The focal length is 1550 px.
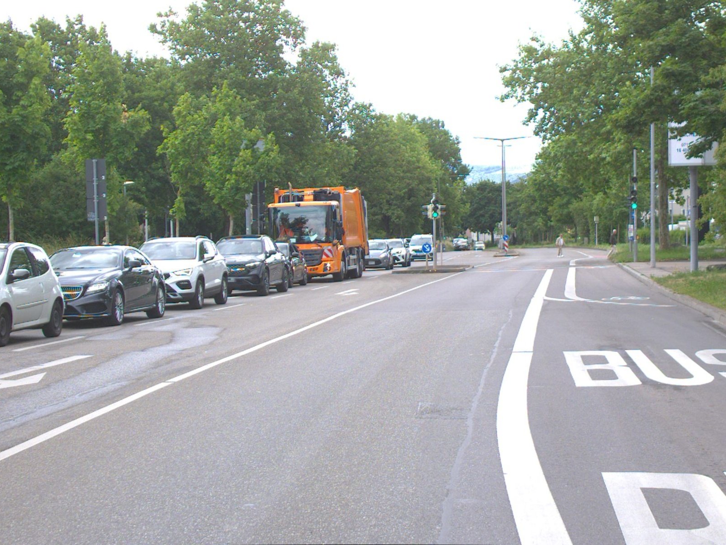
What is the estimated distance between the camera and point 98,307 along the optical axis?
86.5 feet

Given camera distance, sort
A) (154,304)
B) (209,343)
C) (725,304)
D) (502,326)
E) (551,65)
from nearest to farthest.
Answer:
1. (209,343)
2. (502,326)
3. (725,304)
4. (154,304)
5. (551,65)

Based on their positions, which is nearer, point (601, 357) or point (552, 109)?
point (601, 357)

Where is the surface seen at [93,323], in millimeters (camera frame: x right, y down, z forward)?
(-4541, 851, 26162)

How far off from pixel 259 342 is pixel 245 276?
20.4 m

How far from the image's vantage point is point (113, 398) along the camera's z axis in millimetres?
13628

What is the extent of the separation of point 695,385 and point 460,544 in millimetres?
7543

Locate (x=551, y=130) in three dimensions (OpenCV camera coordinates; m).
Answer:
(9.07, -6.79, 74.61)

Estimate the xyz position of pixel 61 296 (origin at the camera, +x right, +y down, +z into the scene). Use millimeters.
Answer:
(-4524, 361, 23256)

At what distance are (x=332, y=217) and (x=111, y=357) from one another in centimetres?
3657

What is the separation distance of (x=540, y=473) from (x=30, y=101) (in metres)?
30.8

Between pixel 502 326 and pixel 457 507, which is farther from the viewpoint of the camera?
pixel 502 326

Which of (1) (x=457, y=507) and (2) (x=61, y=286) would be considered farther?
(2) (x=61, y=286)

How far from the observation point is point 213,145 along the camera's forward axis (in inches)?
2143

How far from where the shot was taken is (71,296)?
942 inches

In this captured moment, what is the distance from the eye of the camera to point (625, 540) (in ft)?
25.0

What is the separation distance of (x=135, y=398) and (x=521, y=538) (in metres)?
6.65

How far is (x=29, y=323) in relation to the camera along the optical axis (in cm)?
2192

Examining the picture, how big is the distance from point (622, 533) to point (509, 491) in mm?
1245

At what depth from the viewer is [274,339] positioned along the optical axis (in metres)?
21.4

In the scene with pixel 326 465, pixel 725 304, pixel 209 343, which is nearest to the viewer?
pixel 326 465

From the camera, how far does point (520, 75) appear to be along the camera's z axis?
239 ft

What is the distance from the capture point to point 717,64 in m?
33.0
